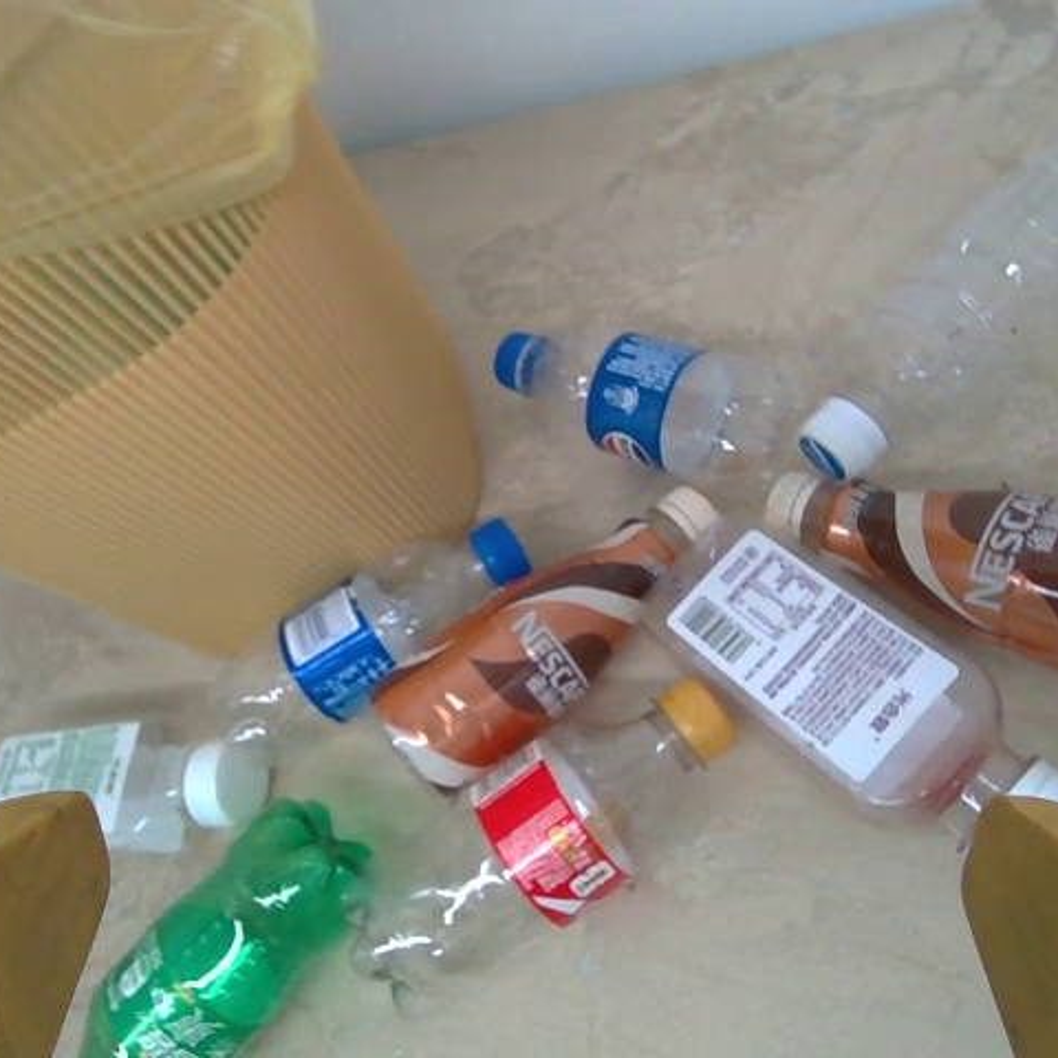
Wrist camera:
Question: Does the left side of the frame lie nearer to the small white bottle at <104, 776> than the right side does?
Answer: Yes.

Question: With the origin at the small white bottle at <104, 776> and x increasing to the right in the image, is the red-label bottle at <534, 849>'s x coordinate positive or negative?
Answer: Positive.

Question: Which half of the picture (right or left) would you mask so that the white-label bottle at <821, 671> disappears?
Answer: Right.

